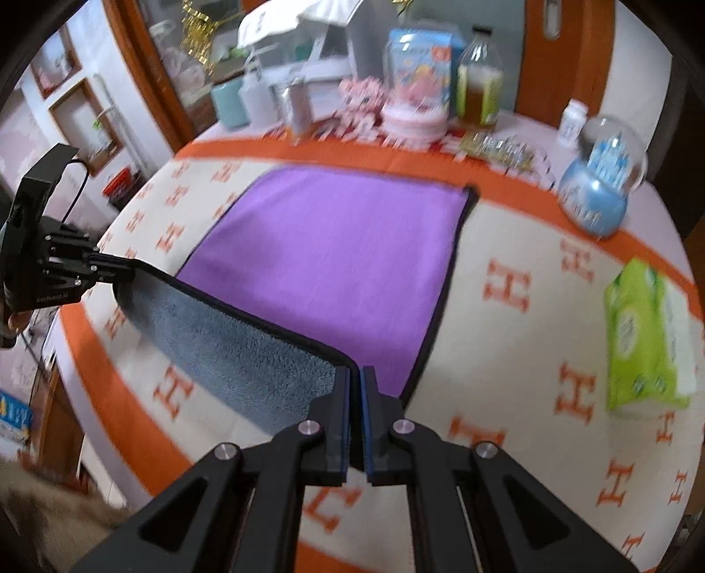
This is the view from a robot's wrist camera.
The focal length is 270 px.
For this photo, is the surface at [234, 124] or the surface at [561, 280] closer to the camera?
the surface at [561, 280]
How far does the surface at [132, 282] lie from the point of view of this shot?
21.1 cm
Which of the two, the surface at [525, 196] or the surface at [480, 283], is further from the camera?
the surface at [525, 196]
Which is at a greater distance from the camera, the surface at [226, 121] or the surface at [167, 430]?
the surface at [226, 121]
